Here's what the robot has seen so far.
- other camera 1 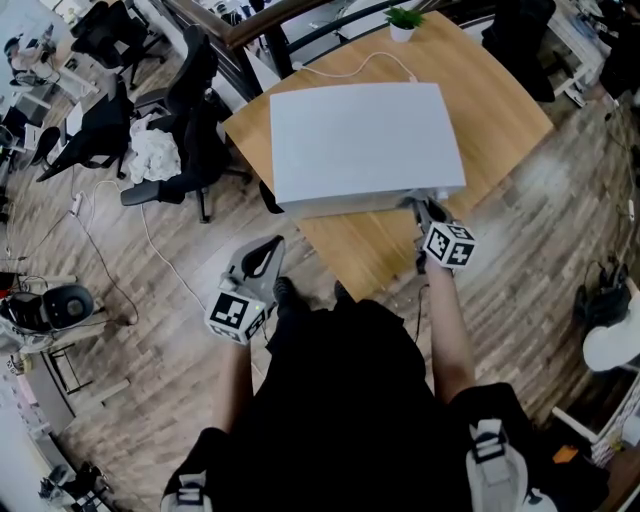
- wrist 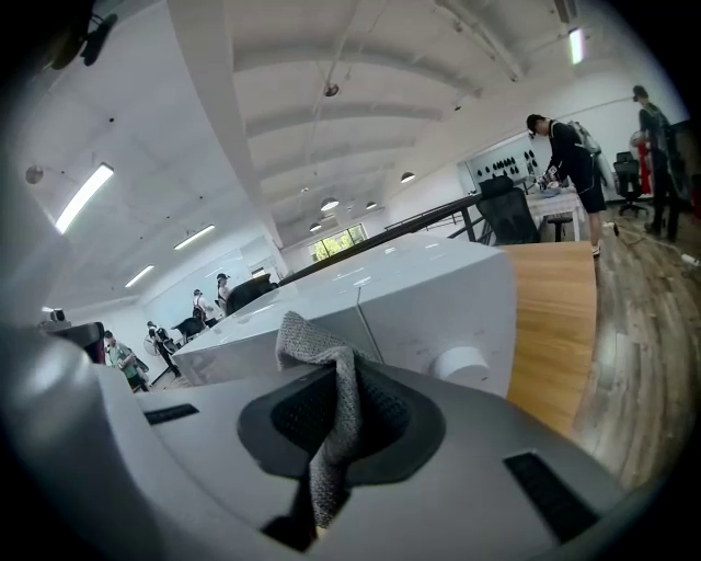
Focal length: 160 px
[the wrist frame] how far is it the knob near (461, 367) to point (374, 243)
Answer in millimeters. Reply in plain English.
distance from the knob near (461, 367) to point (374, 243) is roughly 928 mm
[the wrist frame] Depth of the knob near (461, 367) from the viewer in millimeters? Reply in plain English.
The knob near (461, 367) lies at roughly 86 mm from the camera.
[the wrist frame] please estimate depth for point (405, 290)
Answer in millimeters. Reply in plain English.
Along the camera's viewing axis, point (405, 290) is 106 mm out.
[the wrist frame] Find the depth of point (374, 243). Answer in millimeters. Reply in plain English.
Point (374, 243) sits 971 mm from the camera.
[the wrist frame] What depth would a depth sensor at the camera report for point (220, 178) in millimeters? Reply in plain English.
Measured from the camera, point (220, 178) is 2941 mm away.
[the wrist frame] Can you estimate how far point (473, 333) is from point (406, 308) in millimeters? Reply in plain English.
Point (406, 308) and point (473, 333) are 50 mm apart.
